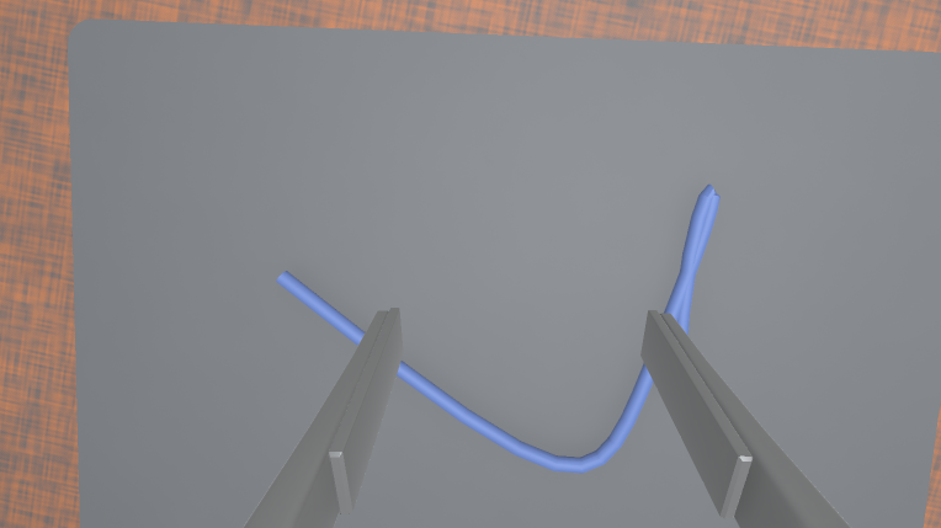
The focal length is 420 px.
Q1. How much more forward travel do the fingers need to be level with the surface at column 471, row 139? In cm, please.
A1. 11.2 cm

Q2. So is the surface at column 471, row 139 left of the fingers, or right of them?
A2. left

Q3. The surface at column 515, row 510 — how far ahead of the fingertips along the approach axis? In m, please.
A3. 0.056 m

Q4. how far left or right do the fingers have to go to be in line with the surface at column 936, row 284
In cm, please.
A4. right: 19.7 cm

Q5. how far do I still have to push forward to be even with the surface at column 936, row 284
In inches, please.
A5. 3.4 in

